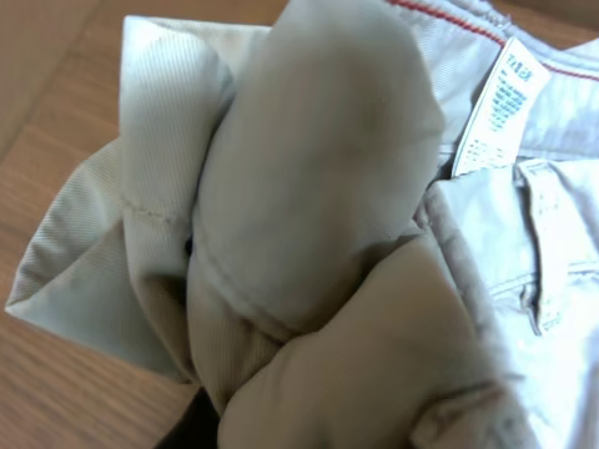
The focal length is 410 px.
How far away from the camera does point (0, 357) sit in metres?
0.240

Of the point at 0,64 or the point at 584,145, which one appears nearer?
the point at 584,145

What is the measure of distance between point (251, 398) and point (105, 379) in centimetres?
19.8

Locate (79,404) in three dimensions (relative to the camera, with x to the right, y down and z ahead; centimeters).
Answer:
(-12.9, 10.6, 22.9)

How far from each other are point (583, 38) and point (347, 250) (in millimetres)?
256

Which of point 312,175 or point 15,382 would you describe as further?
point 15,382

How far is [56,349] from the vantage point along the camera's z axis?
0.237m

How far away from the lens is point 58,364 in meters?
0.235

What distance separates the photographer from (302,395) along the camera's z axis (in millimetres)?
69

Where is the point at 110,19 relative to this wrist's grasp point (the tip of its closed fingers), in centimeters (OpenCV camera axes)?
(-13.3, -18.5, 19.4)

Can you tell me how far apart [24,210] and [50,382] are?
0.370 feet

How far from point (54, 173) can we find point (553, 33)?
1.078ft

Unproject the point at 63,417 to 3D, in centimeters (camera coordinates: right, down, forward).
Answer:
(-13.9, 11.3, 22.8)

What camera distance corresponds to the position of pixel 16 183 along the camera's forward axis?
264mm

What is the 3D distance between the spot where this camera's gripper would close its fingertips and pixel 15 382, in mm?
227

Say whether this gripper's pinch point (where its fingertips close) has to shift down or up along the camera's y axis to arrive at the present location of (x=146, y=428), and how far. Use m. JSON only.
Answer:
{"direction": "down", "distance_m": 0.081}

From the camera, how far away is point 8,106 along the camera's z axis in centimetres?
27.4

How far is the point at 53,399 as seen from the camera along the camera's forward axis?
231 mm

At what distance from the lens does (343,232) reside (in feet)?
0.278

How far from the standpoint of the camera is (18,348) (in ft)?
0.787

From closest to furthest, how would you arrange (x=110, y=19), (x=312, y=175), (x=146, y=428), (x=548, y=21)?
(x=312, y=175), (x=146, y=428), (x=548, y=21), (x=110, y=19)

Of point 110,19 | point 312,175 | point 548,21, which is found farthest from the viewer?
point 110,19

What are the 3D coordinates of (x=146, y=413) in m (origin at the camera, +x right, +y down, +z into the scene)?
(-0.087, 0.108, 0.225)

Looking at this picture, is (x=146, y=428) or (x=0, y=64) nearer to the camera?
(x=146, y=428)

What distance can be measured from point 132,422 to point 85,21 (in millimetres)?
279

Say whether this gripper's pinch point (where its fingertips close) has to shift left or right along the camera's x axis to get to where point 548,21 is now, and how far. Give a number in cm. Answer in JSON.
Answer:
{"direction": "right", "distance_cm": 15.7}

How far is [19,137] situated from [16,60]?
55 mm
